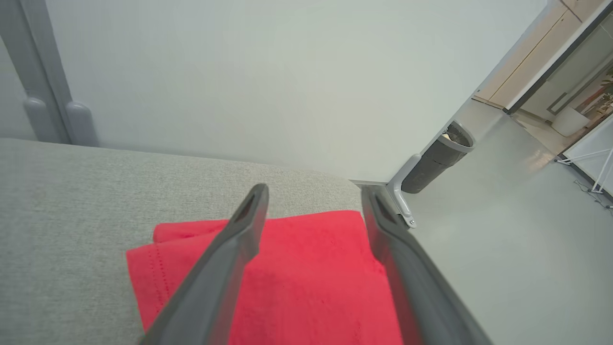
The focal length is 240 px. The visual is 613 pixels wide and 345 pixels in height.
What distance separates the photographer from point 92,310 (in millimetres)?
162

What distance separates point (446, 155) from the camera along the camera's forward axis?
0.898 m

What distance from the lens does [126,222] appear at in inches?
8.45

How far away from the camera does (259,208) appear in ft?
0.311

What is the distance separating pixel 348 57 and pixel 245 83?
236mm

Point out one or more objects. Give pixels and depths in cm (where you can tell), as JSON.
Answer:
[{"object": "red garment", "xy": [306, 278]}, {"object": "floor", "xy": [503, 249], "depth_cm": 112.8}]

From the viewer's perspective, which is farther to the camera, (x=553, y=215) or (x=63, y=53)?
(x=553, y=215)

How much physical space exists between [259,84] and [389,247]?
1.682 ft

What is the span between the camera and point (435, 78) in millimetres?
616

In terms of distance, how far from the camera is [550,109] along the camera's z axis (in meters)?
3.152

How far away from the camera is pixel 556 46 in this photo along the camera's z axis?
256.5cm

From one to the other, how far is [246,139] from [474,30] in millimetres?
613

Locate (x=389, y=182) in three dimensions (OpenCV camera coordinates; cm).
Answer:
(32.9, 4.7, 92.7)

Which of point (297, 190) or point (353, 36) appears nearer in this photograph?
point (297, 190)

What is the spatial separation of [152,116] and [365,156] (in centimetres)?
59.8

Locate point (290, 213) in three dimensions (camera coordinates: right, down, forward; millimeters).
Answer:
(-18, 54, 298)

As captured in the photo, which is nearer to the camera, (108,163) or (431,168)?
(108,163)

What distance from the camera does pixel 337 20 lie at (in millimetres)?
466
